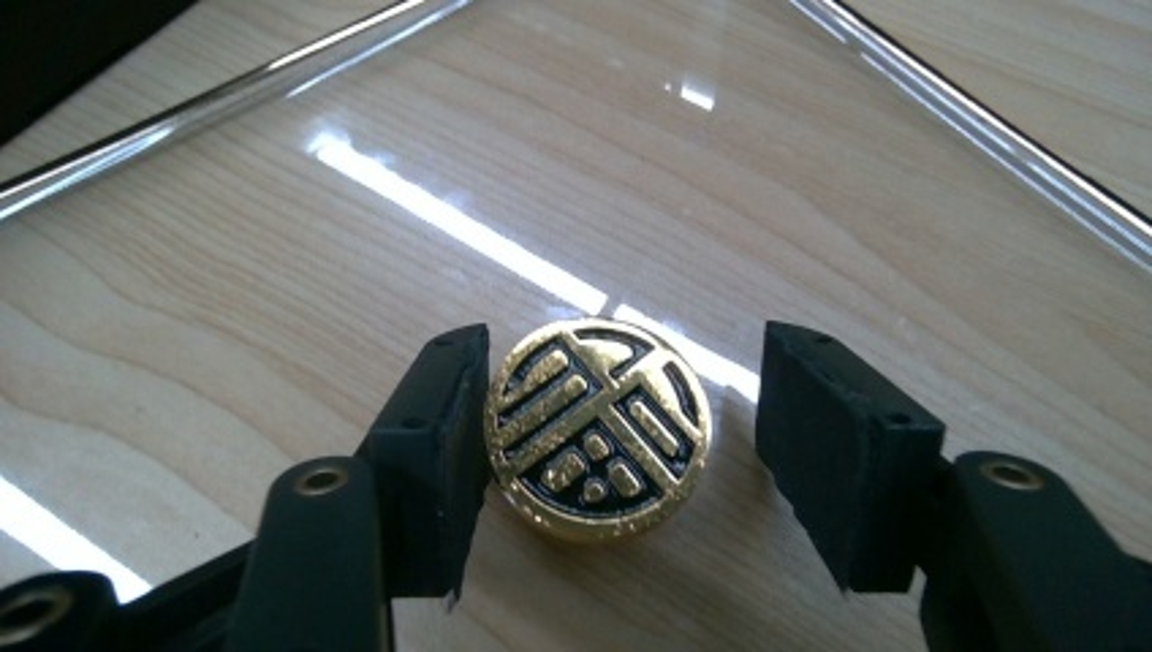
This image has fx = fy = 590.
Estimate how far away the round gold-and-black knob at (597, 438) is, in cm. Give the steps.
Actual size: about 3.2 cm
Edge pixels: (597, 321), (597, 539)
Size in the image = 539 - 321 = 218 px
Depth = focal length * actual size / size in the image = 590 * 3.2 / 218 = 8.7 cm
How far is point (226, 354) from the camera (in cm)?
12.0
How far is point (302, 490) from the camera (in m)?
0.061
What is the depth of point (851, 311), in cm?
12.5
